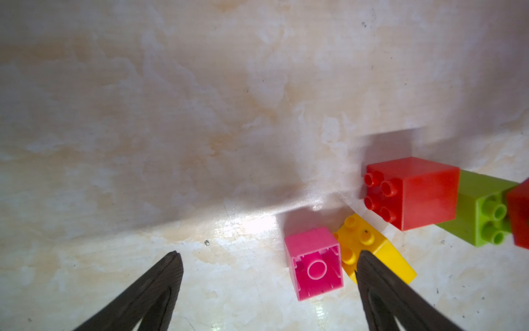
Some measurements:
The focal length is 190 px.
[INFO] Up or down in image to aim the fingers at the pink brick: down
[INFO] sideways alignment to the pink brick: 3.0 centimetres right
